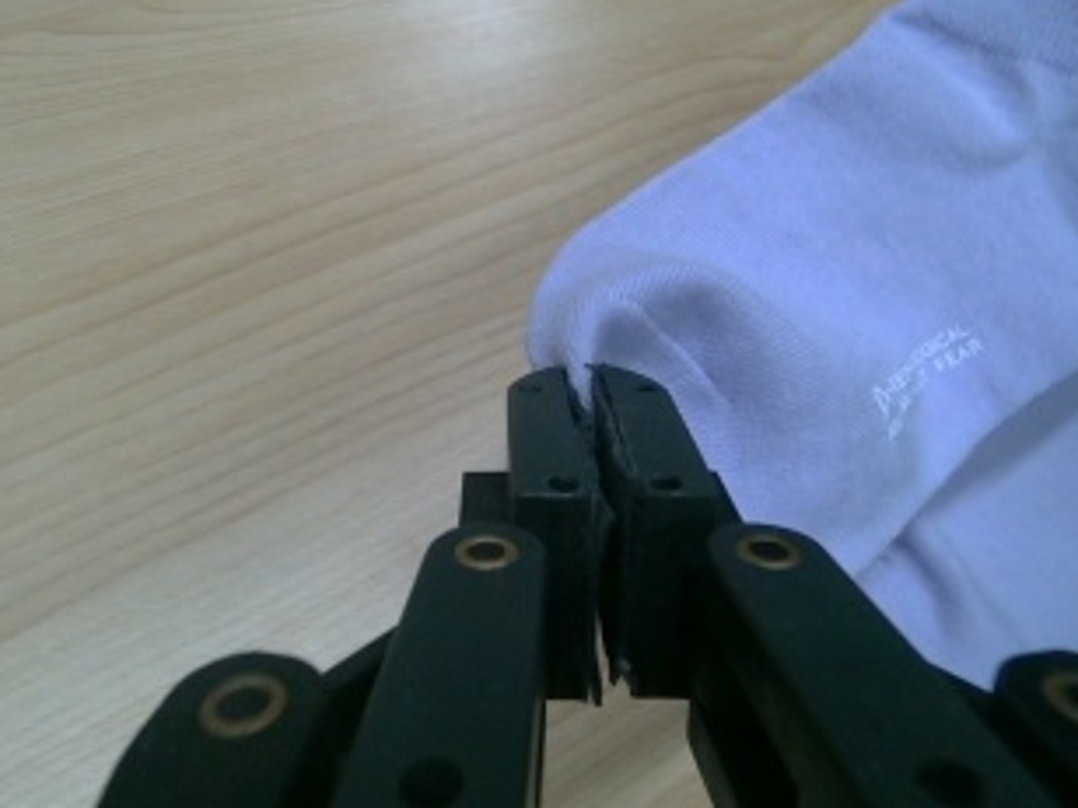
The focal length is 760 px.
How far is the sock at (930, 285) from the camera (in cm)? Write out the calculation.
Physical size ≈ 7.9 cm
Opposite edges: (780, 99), (1024, 401)
Size in pixels = √((1024 − 780)² + (401 − 99)²) = 388 px
Depth = focal length × physical size / size in pixels = 760 × 7.9 / 388 = 15.5 cm
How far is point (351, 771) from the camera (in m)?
0.049
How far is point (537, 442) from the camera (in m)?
0.089
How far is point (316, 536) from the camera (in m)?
0.171
